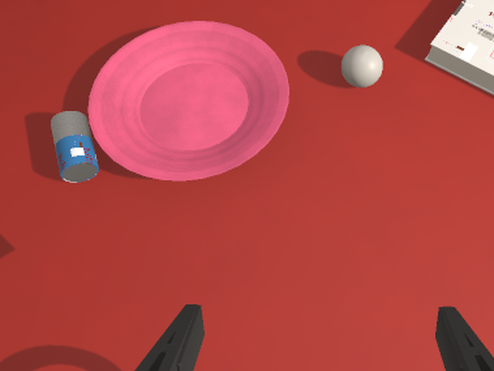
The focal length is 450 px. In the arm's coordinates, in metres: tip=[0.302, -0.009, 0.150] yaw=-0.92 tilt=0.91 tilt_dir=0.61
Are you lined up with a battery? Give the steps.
Battery: pixel (73, 146)
Spot straight below the gripper: (307, 364)
Error right in the image ≈ -0.175 m
Error up in the image ≈ 0.141 m
Image right, in the arm's axes = (cos(yaw), sin(yaw)) = (cos(-0.92), sin(-0.92)) = (0.606, -0.796)
Image up, in the arm's axes = (-sin(yaw), cos(yaw)) = (0.796, 0.606)
Move = error right × image right + error up × image up = -0.175 × (0.606, -0.796) + 0.141 × (0.796, 0.606) = (0.006, 0.225) m
Target = tip + move = (0.302, -0.009) + (0.006, 0.225) = (0.308, 0.216) m
Distance to move = √(0.006² + 0.225²) = 0.225 m
Lined up (within 0.02 m)? 0.225 ≥ 0.02, so no
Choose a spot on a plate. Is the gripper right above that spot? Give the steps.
Plate: pixel (188, 101)
Spot straight below the gripper: (307, 364)
Error right in the image ≈ -0.104 m
Error up in the image ≈ 0.201 m
Image right, in the arm's axes = (cos(yaw), sin(yaw)) = (cos(-0.92), sin(-0.92)) = (0.606, -0.796)
Image up, in the arm's axes = (-sin(yaw), cos(yaw)) = (0.796, 0.606)
Move = error right × image right + error up × image up = -0.104 × (0.606, -0.796) + 0.201 × (0.796, 0.606) = (0.097, 0.205) m
Target = tip + move = (0.302, -0.009) + (0.097, 0.205) = (0.399, 0.196) m
Distance to move = √(0.097² + 0.205²) = 0.227 m
Lined up (within 0.02 m)? 0.227 ≥ 0.02, so no
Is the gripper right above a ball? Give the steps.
Ball: pixel (361, 65)
Spot straight below the gripper: (307, 364)
Error right in the image ≈ 0.041 m
Error up in the image ≈ 0.222 m
Image right, in the arm's axes = (cos(yaw), sin(yaw)) = (cos(-0.92), sin(-0.92)) = (0.606, -0.796)
Image up, in the arm's axes = (-sin(yaw), cos(yaw)) = (0.796, 0.606)
Move = error right × image right + error up × image up = 0.041 × (0.606, -0.796) + 0.222 × (0.796, 0.606) = (0.202, 0.102) m
Target = tip + move = (0.302, -0.009) + (0.202, 0.102) = (0.504, 0.093) m
Distance to move = √(0.202² + 0.102²) = 0.226 m
Lined up (within 0.02 m)? 0.226 ≥ 0.02, so no
